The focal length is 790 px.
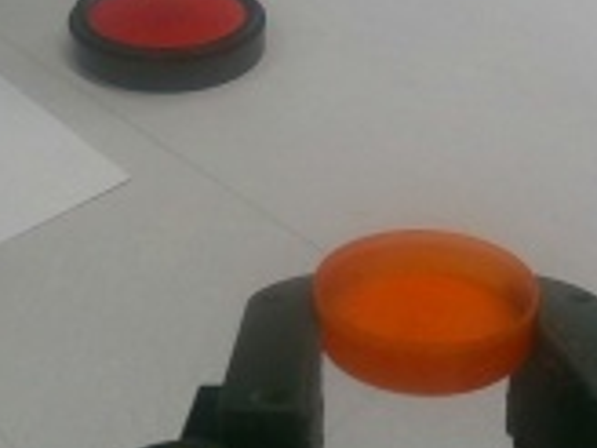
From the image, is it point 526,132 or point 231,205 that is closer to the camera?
point 231,205

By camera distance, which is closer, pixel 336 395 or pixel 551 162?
pixel 336 395

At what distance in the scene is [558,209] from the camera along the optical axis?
0.231 m

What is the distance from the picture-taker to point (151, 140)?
25.3 centimetres

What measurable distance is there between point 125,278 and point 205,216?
32 mm

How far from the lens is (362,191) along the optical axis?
23.6 cm

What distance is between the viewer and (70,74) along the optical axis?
0.282 m

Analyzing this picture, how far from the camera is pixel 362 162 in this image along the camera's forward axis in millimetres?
247

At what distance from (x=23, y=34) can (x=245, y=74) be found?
0.085 meters

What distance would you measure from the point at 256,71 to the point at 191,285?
108mm

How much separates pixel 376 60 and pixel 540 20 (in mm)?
79

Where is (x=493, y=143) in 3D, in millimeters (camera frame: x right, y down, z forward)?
(64, -26, 257)

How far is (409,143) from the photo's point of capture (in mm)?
255

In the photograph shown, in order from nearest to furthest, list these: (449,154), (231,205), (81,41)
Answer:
(231,205)
(449,154)
(81,41)

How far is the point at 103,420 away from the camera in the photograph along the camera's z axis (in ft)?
0.566

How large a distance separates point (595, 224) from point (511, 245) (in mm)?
29

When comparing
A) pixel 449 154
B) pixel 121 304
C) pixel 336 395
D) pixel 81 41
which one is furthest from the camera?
pixel 81 41

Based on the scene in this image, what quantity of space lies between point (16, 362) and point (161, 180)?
0.243 feet

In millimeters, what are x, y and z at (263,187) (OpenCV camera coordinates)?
(-10, -10, 236)

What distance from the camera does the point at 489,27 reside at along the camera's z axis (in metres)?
0.318

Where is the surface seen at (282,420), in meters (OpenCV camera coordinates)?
(-0.001, 0.017, 0.066)

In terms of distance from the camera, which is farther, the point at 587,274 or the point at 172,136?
the point at 172,136

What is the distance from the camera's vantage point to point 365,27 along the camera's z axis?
31.5 centimetres
